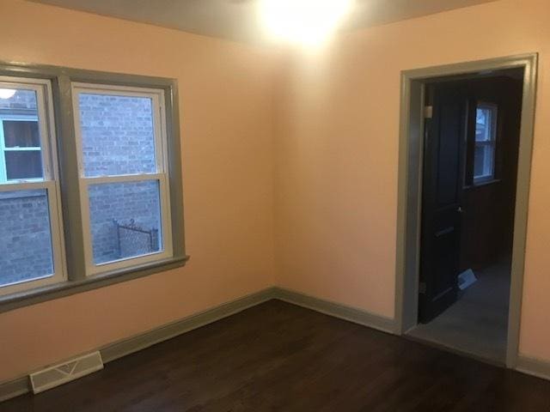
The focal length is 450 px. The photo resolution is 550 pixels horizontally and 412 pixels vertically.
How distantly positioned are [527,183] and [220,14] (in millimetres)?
2300

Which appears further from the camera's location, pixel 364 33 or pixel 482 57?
pixel 364 33

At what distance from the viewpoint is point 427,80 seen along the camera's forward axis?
332cm

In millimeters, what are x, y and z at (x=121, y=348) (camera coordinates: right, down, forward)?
(-1142, 1059, 3326)

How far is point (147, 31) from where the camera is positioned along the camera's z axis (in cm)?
326

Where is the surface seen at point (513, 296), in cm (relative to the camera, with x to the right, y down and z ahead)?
(158, 60, 297)

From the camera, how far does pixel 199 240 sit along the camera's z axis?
380 cm

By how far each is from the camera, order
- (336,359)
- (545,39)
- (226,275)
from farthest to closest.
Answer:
1. (226,275)
2. (336,359)
3. (545,39)

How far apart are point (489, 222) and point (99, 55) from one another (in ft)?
15.8

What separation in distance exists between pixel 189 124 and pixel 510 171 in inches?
174

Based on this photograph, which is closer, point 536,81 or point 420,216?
point 536,81

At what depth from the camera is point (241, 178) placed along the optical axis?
4.09 m

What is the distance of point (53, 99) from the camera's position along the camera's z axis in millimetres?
2912

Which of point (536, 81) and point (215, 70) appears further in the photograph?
point (215, 70)

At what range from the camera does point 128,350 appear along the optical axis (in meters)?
3.37

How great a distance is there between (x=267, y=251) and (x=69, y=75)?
239 cm

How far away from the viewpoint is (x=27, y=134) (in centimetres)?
287

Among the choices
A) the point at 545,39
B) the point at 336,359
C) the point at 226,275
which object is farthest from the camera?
the point at 226,275

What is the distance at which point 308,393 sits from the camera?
280cm

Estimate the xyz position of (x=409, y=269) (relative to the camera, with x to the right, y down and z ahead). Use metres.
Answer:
(1.08, 0.51, 3.60)

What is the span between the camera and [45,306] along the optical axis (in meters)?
2.94

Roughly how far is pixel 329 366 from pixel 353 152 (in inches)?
66.4

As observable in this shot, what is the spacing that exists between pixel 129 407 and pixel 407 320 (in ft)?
7.22
